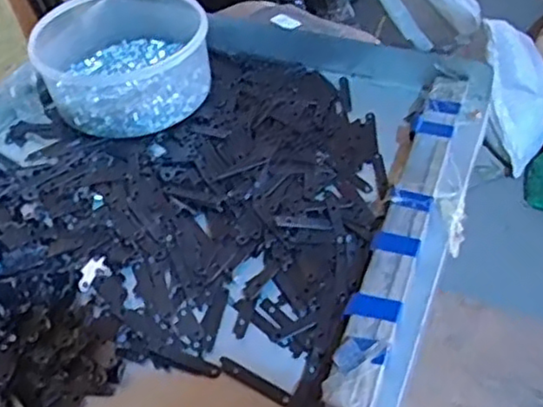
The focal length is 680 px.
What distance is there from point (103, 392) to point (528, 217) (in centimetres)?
144.1

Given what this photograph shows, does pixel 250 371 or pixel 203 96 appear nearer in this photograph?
pixel 250 371

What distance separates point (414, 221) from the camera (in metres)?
0.48

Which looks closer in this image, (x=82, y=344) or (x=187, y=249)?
(x=82, y=344)

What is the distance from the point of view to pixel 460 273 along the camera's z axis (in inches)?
67.66

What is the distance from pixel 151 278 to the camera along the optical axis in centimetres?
48.0

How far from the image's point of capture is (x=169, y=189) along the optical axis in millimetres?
538

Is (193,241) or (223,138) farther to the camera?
(223,138)

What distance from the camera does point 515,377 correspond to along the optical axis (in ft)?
4.17

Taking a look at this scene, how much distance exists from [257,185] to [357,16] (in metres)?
1.61

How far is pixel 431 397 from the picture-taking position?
124.8cm

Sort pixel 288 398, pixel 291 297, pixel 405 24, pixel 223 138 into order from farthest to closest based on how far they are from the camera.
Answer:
1. pixel 405 24
2. pixel 223 138
3. pixel 291 297
4. pixel 288 398

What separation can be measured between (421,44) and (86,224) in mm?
1733

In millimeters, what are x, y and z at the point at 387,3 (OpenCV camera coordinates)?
(338, -584, 1969)

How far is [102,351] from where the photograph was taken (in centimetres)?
43.9

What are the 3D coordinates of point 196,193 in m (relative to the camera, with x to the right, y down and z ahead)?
(-0.058, -0.008, 0.533)

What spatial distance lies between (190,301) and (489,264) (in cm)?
138.4

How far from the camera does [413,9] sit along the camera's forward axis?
6.444ft

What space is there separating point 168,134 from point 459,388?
0.89m

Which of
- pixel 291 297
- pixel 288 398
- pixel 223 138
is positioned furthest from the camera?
pixel 223 138

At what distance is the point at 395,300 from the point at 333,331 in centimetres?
4.5

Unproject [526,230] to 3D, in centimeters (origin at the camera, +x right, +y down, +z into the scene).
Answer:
(63.7, 6.7, 166.9)

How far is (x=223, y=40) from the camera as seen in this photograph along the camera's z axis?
0.69m
